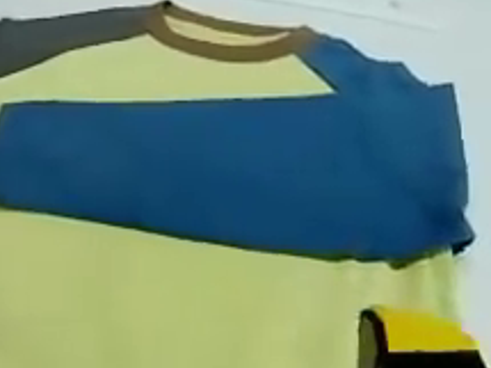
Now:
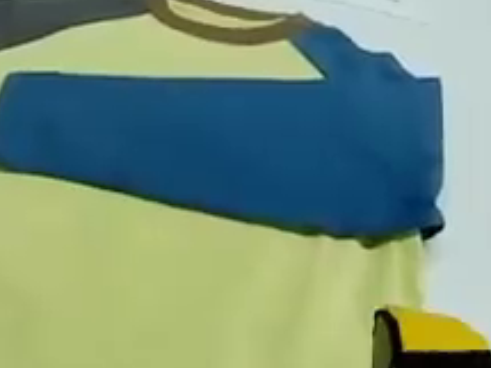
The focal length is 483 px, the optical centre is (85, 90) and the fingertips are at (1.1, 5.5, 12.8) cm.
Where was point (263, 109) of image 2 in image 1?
[274, 128]
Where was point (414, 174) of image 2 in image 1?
[438, 188]
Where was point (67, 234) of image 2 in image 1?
[74, 272]
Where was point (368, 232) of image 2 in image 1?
[396, 252]
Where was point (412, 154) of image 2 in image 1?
[433, 167]
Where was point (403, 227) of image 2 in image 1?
[432, 244]
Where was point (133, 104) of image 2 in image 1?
[138, 130]
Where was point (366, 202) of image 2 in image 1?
[391, 221]
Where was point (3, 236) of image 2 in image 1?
[7, 281]
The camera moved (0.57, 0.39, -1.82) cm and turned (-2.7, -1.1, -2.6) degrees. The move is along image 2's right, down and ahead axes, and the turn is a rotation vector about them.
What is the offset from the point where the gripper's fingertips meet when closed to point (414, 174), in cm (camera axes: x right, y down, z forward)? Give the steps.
Match in image 1: (438, 188)
Lens distortion: too large to triangulate
Estimated depth ≈ 22.0 cm
Right of the camera ≈ 18.3 cm
Down from the camera ≈ 4.7 cm
Offset = (right, down, depth) − fingertips = (18.3, 4.7, 22.0) − (1.1, 5.5, 12.8) = (17.2, -0.8, 9.2) cm
Is that point where the fingertips would close? no
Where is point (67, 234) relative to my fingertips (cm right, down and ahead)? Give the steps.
Match in image 1: (74, 272)
Lens distortion: too large to triangulate
Estimated depth ≈ 23.9 cm
Right of the camera ≈ -0.9 cm
Down from the camera ≈ 7.4 cm
Offset = (right, down, depth) − fingertips = (-0.9, 7.4, 23.9) − (1.1, 5.5, 12.8) = (-2.0, 1.9, 11.1) cm
Is that point where the fingertips would close? no
